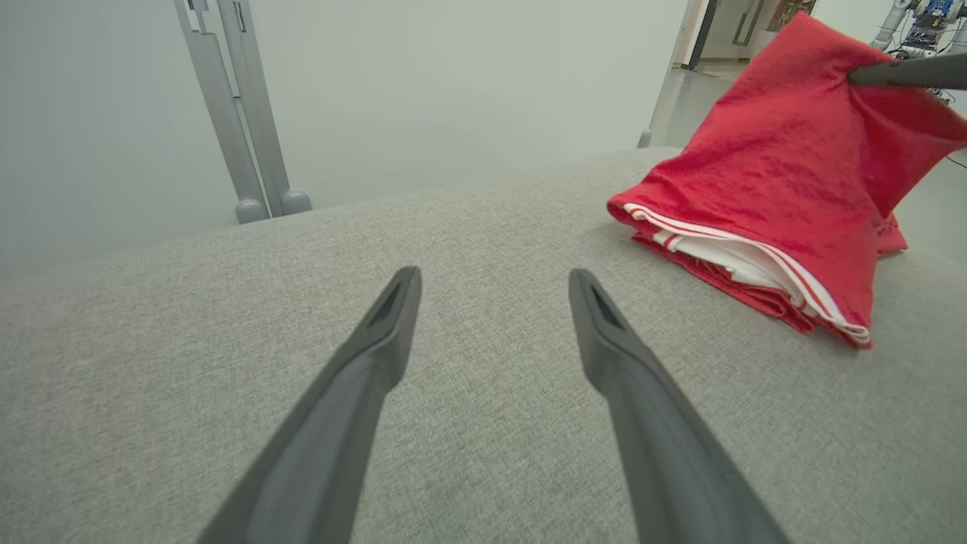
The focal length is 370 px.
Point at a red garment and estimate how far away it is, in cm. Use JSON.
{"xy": [790, 176], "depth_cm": 25.6}
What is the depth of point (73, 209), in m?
0.45
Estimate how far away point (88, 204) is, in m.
0.46
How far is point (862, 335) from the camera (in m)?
0.21
